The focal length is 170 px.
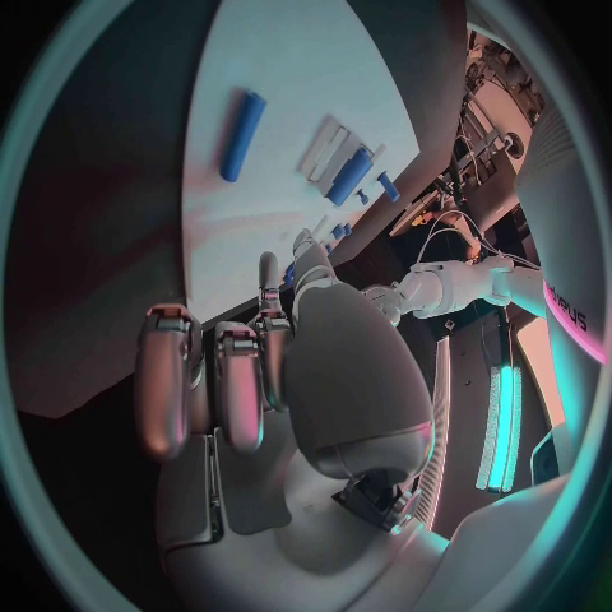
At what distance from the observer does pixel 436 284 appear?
320 mm

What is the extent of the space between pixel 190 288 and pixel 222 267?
0.05 meters

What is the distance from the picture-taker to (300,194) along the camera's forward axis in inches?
7.32

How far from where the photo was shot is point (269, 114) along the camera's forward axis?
0.290 ft

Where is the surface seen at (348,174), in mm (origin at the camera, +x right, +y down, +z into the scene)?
(51, -112, 159)

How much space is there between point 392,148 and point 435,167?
380mm

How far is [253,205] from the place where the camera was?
15.6 cm

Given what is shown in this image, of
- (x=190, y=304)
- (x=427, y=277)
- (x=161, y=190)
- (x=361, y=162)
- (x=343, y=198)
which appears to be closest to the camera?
(x=161, y=190)

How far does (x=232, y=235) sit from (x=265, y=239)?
5.7cm

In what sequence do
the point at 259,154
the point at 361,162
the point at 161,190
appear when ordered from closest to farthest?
the point at 161,190, the point at 259,154, the point at 361,162

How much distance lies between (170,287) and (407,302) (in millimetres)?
441

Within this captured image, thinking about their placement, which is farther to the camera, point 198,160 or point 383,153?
point 383,153

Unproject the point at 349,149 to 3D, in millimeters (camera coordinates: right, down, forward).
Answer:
(48, -122, 138)

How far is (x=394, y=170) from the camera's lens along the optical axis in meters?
0.26

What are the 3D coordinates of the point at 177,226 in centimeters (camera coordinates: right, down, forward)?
(-10.4, -5.4, 11.8)

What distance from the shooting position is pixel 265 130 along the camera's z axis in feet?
0.32

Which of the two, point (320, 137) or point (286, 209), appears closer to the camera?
point (320, 137)

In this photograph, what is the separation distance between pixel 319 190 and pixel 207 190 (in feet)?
0.40

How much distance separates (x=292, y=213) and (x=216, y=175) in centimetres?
11.9

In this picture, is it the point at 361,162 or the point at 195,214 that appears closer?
the point at 195,214

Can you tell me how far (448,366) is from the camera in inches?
83.04

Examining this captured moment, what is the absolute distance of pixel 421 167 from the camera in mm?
327

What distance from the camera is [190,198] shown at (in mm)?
104
